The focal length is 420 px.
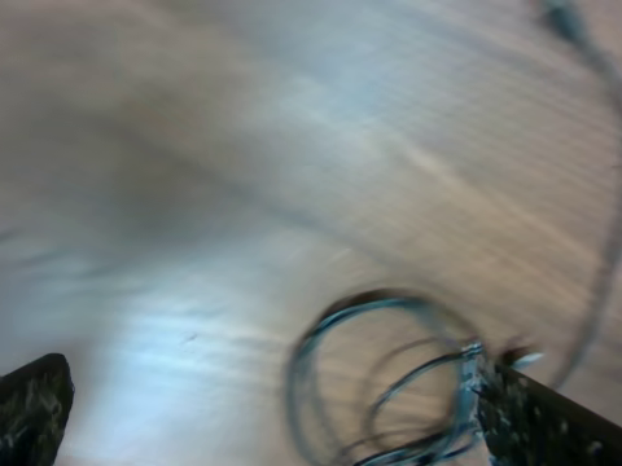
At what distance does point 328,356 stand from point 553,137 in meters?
0.222

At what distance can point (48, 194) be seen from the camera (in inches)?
9.73

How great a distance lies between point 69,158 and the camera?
0.796 ft

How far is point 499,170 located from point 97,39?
266mm

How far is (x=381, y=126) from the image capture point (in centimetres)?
27.2

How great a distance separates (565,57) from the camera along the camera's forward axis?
0.279 meters

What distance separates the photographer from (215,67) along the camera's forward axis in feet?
0.794

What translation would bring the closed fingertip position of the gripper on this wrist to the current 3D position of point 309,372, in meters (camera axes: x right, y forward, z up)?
(0.006, 0.231, -0.074)

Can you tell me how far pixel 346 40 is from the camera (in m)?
0.251

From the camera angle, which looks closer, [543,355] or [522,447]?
[522,447]

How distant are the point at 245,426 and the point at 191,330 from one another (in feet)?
0.324

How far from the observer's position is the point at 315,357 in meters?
0.322

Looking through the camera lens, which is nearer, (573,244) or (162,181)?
(162,181)

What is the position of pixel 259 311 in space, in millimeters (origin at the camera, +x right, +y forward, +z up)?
(-37, 300, -56)

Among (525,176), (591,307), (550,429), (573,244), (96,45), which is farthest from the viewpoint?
(591,307)

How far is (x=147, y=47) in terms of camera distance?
23.1 cm

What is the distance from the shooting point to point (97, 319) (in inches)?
11.01

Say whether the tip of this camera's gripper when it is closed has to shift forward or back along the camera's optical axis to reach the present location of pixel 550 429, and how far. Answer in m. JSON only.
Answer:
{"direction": "back", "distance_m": 0.020}

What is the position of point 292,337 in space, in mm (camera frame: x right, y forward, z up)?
(-15, 312, -77)

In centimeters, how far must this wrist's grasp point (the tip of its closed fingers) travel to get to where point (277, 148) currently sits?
19.1

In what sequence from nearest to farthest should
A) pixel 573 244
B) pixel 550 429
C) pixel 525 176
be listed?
pixel 550 429
pixel 525 176
pixel 573 244

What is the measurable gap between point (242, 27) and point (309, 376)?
0.248m

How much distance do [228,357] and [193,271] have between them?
75 millimetres

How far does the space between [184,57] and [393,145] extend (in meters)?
0.139

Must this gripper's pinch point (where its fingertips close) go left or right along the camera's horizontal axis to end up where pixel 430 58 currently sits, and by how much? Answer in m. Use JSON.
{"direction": "right", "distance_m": 0.081}

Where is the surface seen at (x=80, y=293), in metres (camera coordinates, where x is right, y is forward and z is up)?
(-0.155, 0.272, -0.041)

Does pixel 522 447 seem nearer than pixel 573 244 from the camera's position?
Yes
